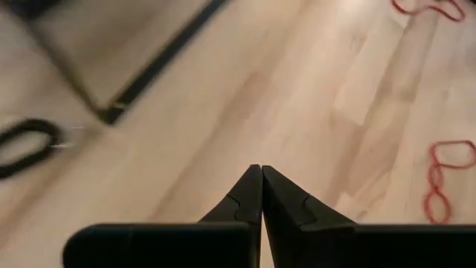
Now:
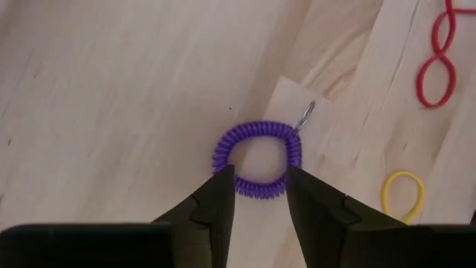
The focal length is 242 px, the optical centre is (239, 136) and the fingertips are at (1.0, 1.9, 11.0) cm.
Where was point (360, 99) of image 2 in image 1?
[390, 212]
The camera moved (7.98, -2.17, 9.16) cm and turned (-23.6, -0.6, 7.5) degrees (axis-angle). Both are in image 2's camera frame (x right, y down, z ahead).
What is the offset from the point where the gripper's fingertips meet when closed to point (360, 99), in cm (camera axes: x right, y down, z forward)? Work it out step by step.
Match in image 1: (390, 212)
Lens distortion: small
Corrected for the turn = (390, 212) rotated by (23.6, 0.6, -7.5) degrees = (392, 90)
Parallax in x = 392 - 360 = 32 px
Pixels from centre = 392 - 239 = 153 px
Depth = (focal length * move right - pixels from centre * move ahead) / parallax = (242 * 7.98 - 153 * 9.16) / 32 = (1931.16 - 1401.48) / 32 = 529.68 / 32 = 16.6 cm
Right of the camera = (x - centre x) * depth / focal length = (360 - 239) * 16.6 / 242 = 8.3 cm
Down from the camera = (y - centre y) * depth / focal length = (99 - 136) * 16.6 / 242 = -2.5 cm
Offset = (right, down, depth) - fingertips = (8.3, -2.5, 16.6) - (1.0, 1.9, 11.0) = (7.3, -4.4, 5.6) cm
Would the fingertips close on that exact spot? no
